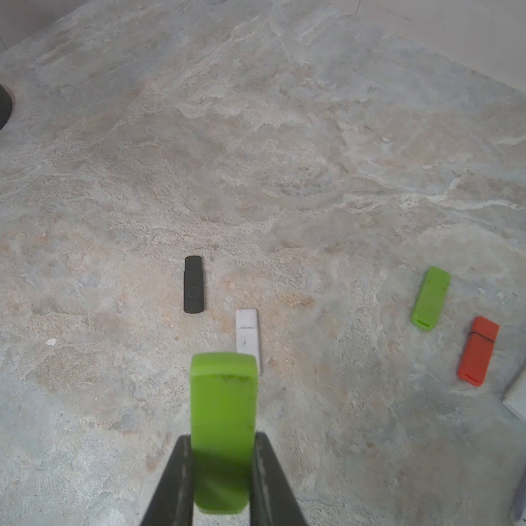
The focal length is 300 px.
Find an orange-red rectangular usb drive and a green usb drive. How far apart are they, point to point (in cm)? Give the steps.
Orange-red rectangular usb drive: at (485, 329), depth ≈ 24.9 cm
Green usb drive: at (436, 282), depth ≈ 26.6 cm
Offset in the image plane ≈ 4.8 cm
Depth offset = 26.6 − 24.9 = 1.7 cm
Distance = √(offset in the image plane² + depth offset²) = √(4.8² + 1.7²) = 5.1 cm
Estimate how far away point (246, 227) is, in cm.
31.2
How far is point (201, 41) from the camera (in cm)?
44.1
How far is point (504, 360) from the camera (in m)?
0.246
